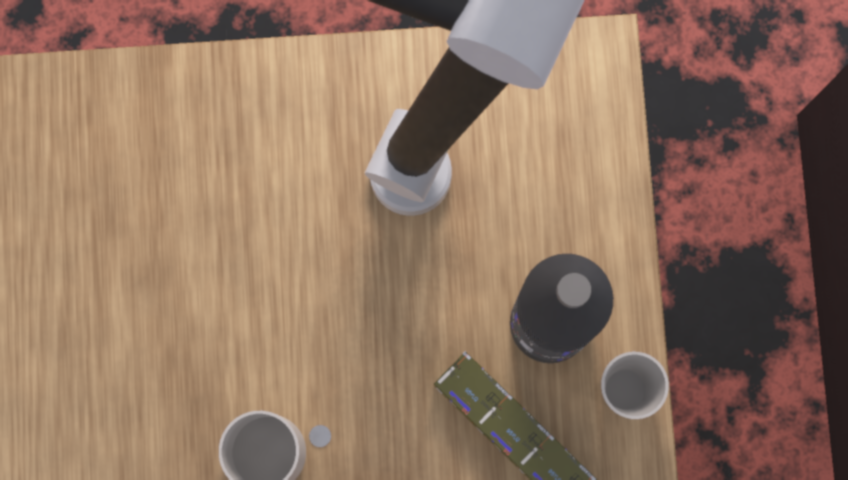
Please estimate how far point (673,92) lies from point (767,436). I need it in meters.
0.54
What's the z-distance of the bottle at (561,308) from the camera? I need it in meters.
1.46
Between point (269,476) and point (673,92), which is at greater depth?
point (673,92)
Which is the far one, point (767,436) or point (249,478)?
point (767,436)
